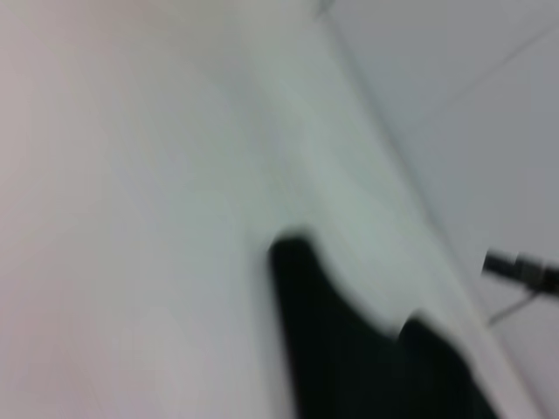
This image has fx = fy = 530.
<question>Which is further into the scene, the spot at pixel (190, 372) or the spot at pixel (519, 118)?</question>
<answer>spot at pixel (519, 118)</answer>
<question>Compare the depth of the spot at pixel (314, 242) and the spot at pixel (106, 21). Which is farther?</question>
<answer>spot at pixel (314, 242)</answer>
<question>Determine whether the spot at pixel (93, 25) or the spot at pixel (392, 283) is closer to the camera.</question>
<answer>spot at pixel (93, 25)</answer>
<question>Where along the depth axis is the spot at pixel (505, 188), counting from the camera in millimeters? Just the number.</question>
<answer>951</answer>
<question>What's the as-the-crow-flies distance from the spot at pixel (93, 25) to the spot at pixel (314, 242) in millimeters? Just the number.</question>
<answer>271</answer>
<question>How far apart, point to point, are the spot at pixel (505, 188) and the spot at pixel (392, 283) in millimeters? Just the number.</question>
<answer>413</answer>
